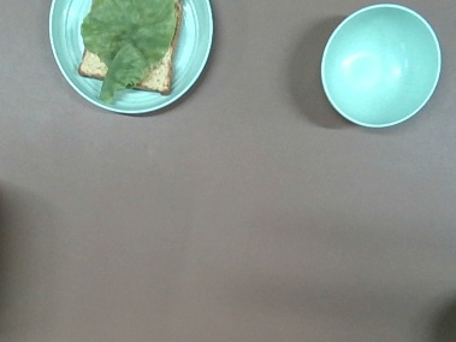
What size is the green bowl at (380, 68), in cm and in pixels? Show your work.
True size ~ 13.5 cm
Edge pixels: (340, 24), (422, 106)
Size in the image = sqrt((422 - 340)**2 + (106 - 24)**2) = 116 px
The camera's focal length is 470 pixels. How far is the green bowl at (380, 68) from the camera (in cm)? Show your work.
Depth = focal length * true size / size in the image = 470 * 13.5 / 116 = 54.7 cm
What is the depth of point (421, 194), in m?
0.609
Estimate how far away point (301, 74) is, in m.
0.586
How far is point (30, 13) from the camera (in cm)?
58.6
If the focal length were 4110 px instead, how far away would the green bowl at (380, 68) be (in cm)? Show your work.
Depth = focal length * true size / size in the image = 4110 * 13.5 / 116 = 478.3 cm
